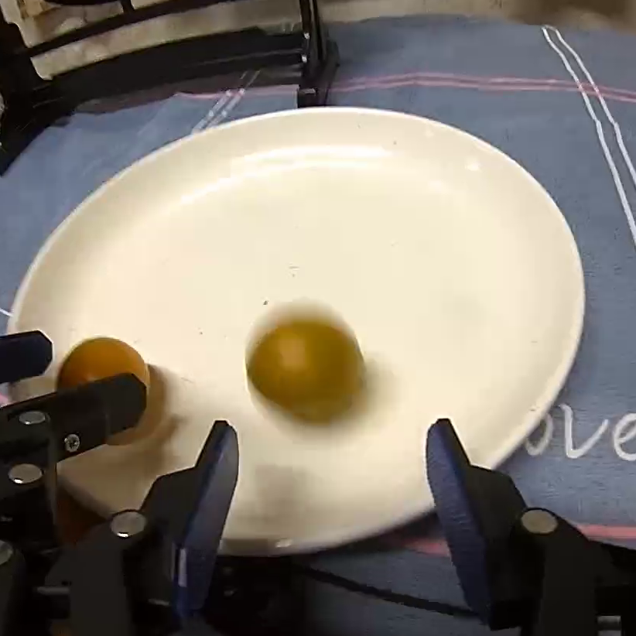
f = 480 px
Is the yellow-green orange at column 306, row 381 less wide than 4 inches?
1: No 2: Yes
2
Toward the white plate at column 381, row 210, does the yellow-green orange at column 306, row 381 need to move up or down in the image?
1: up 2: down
1
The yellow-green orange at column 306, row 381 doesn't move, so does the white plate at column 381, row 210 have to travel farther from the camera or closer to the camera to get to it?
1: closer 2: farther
1
